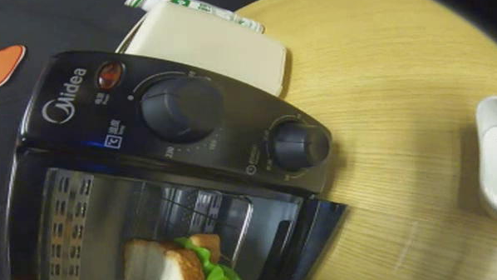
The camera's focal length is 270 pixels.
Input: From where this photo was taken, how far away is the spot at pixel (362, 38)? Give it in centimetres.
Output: approx. 20.9cm
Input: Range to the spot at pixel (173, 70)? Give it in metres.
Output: approx. 0.129m
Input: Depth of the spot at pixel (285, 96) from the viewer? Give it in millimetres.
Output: approx. 265mm
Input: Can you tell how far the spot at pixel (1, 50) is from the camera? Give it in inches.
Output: approx. 14.6in
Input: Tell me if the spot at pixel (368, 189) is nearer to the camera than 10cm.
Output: nope
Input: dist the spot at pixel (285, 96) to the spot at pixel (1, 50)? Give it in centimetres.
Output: approx. 56.7cm
